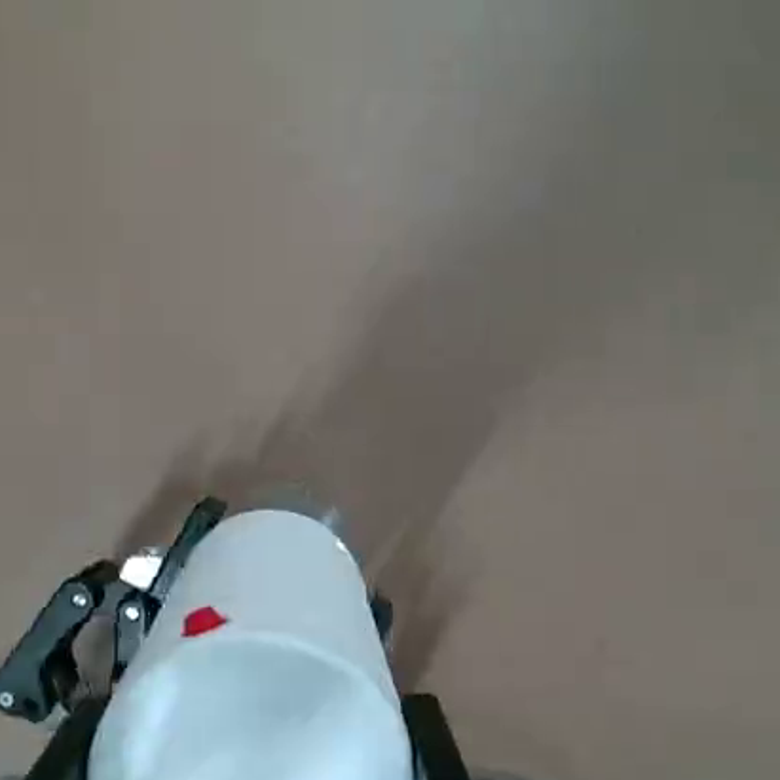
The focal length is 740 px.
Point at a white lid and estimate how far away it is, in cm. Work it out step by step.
Location: (245, 731)
Edge pixels: (105, 710), (399, 710)
Size in pixels = 399 - 105 = 294 px
Real size ≈ 5.0 cm
Distance = focal length * real size / size in pixels = 740 * 5.0 / 294 = 12.6 cm
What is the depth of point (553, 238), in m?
0.281
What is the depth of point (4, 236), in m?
0.298
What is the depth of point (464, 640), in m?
0.309
